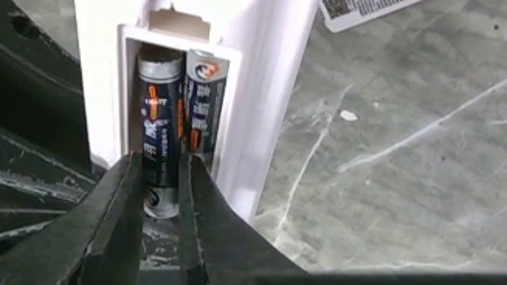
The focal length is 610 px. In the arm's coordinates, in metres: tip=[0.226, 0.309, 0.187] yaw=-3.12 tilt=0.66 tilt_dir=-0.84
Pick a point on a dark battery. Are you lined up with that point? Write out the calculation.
Dark battery: pixel (162, 65)
Spot straight below the gripper: (160, 165)
Error right in the image: about 0.005 m
Error up in the image: about 0.029 m
Image right, in the arm's axes = (cos(yaw), sin(yaw)) = (cos(-3.12), sin(-3.12)) = (-1.000, -0.022)
Image up, in the arm's axes = (-sin(yaw), cos(yaw)) = (0.022, -1.000)
Move = error right * image right + error up * image up = 0.005 * (-1.000, -0.022) + 0.029 * (0.022, -1.000) = (-0.004, -0.029) m
Goal = tip + move = (0.226, 0.309) + (-0.004, -0.029) = (0.222, 0.280) m
Length of the move = sqrt((-0.004)^2 + (-0.029)^2) = 0.029 m
Lined up (within 0.02 m)? 0.029 >= 0.02, so no
